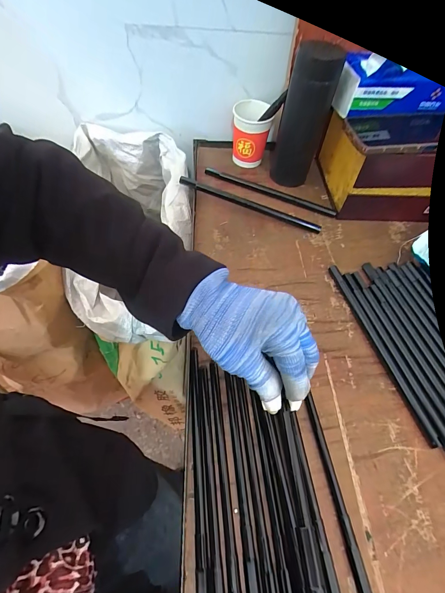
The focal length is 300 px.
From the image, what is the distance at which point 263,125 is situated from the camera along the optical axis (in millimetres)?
486

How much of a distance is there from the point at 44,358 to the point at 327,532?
520 mm

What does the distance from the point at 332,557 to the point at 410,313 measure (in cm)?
28.1

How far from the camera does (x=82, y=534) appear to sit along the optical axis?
0.875 feet

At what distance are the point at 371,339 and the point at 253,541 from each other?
24.3 centimetres

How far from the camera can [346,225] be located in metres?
0.476

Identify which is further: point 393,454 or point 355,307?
point 355,307

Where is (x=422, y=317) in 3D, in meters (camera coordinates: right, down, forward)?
(0.259, 0.027, 0.387)

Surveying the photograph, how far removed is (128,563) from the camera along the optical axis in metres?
0.331

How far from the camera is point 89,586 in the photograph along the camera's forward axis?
25.1 cm

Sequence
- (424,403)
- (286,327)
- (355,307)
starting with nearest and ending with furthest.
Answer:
(286,327), (424,403), (355,307)

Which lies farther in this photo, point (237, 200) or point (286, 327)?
point (237, 200)

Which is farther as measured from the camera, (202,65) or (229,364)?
(202,65)

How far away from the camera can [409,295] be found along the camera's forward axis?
400 millimetres

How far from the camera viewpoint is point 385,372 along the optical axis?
33.8 cm

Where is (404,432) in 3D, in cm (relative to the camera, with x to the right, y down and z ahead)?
(18.3, 13.7, 30.2)

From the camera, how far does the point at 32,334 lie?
1.543ft

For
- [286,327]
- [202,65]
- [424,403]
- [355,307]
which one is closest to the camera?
[286,327]

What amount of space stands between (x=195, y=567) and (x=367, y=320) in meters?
0.306

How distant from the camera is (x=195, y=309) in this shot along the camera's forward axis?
0.755ft

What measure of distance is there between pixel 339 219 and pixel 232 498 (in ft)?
1.344

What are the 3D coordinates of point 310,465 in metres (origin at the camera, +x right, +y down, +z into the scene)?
(0.082, 0.158, 0.279)

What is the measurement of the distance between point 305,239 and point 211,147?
0.268 meters
